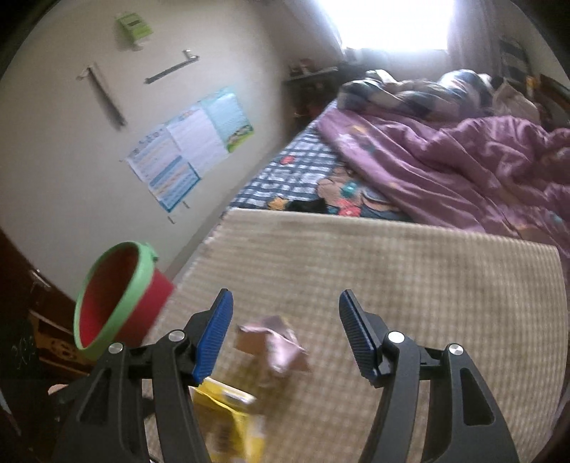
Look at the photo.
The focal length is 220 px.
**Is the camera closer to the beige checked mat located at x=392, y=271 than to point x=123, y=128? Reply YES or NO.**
YES

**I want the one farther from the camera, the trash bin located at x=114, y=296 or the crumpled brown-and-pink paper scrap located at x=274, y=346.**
the trash bin

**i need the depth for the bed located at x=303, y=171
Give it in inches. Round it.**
40 in

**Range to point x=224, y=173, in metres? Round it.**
1.87 m

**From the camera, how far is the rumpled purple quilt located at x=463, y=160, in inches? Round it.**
22 in

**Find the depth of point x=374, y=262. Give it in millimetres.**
222 mm

